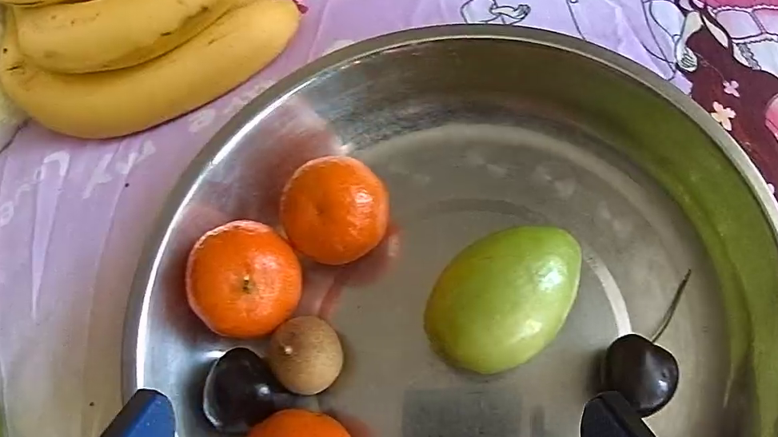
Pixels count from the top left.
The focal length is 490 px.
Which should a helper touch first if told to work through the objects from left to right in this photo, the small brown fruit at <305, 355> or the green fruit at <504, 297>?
The small brown fruit.
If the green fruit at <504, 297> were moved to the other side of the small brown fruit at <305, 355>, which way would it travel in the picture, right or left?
Left.
